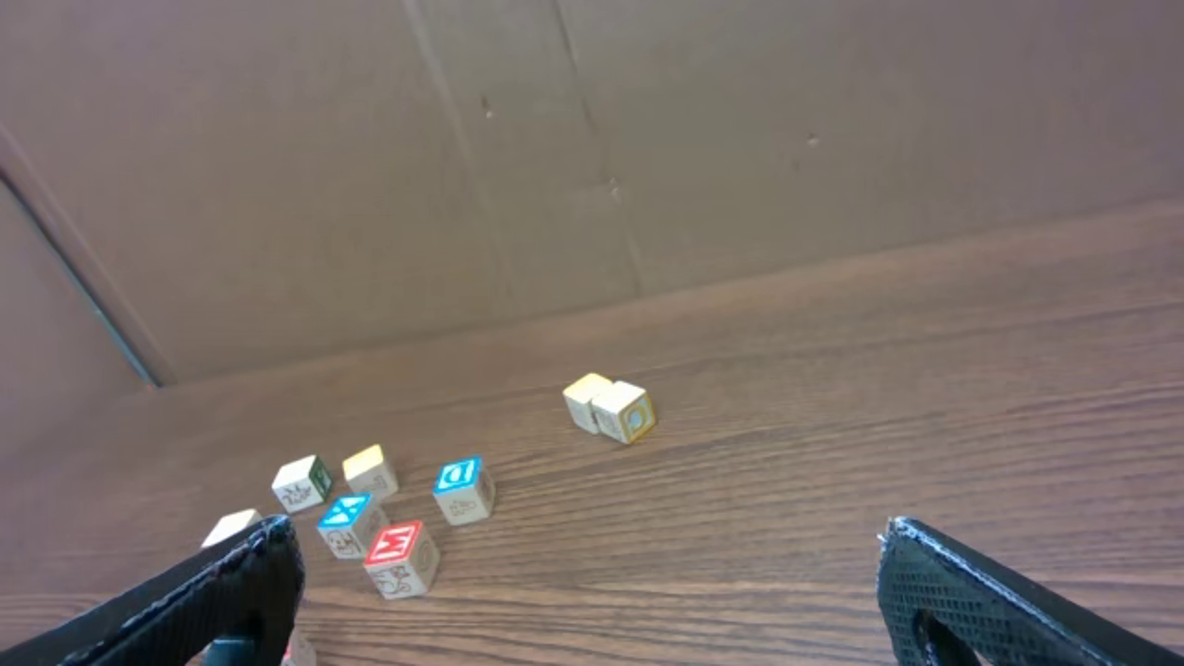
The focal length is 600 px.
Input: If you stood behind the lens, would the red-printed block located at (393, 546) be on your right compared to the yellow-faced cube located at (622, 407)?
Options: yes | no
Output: no
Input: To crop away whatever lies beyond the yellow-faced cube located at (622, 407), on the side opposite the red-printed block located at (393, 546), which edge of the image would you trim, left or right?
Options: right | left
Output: right
